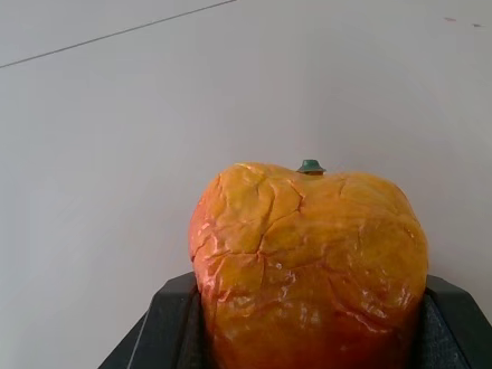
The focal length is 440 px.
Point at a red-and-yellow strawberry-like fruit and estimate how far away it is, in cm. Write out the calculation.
Position in the image: (310, 261)
Edges: (206, 334), (414, 327)
Apparent size = sqrt((414 - 206)^2 + (334 - 327)^2) = 208 px
Real size: about 3.7 cm
Distance = focal length * real size / apparent size = 440 * 3.7 / 208 = 7.8 cm
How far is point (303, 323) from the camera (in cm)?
7.2
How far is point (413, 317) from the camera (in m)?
0.078
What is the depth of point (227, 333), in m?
0.074
